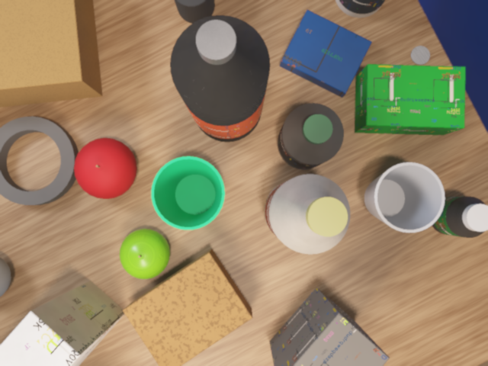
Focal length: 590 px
Tell me: the box at column 189, row 311 or the bottle at column 222, row 75, which is nearer the camera? bottle
At what distance from the camera does the spot at column 374, row 326 appear? Answer in inches. Number only. 29.1
How far would I have to move to get from the bottle at column 222, row 75 to the spot at column 374, row 326 in a straight line? Answer in inches. Number only. 16.5
quick q: the spot at column 203, row 296 under 50 inches from the cam? Yes.
